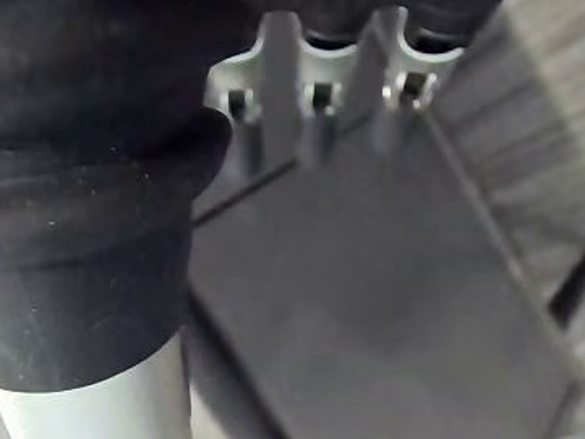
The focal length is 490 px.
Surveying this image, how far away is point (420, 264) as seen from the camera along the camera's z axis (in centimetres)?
42.3

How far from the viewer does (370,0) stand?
3.26 inches

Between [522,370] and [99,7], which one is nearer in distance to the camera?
[99,7]

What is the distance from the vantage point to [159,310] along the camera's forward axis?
2.46 inches

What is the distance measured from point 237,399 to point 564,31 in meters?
0.557

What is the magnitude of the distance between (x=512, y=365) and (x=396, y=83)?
40.4 cm

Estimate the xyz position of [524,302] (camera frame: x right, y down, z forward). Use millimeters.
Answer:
(232, 82, 489)

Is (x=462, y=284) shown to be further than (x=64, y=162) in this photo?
Yes

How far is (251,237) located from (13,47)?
301mm

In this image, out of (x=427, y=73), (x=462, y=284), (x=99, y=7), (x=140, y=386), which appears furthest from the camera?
(x=462, y=284)

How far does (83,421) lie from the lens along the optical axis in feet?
0.203

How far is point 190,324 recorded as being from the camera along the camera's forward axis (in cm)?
30.1

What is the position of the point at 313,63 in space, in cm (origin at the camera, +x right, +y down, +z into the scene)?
(0.6, -4.1, 12.7)

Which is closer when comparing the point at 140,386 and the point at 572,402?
the point at 140,386

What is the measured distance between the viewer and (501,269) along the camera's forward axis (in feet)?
1.580

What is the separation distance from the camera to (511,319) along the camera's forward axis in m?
0.471

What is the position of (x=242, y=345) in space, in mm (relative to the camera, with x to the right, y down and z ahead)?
(-33, 83, 316)

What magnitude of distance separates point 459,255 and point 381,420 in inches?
6.82

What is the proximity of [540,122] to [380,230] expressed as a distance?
14.60 inches

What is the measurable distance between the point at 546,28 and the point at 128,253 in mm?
664

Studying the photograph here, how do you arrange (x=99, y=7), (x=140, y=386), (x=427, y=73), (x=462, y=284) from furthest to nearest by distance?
1. (x=462, y=284)
2. (x=427, y=73)
3. (x=140, y=386)
4. (x=99, y=7)

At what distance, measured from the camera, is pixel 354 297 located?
1.232 ft

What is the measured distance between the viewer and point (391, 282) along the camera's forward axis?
39.9cm
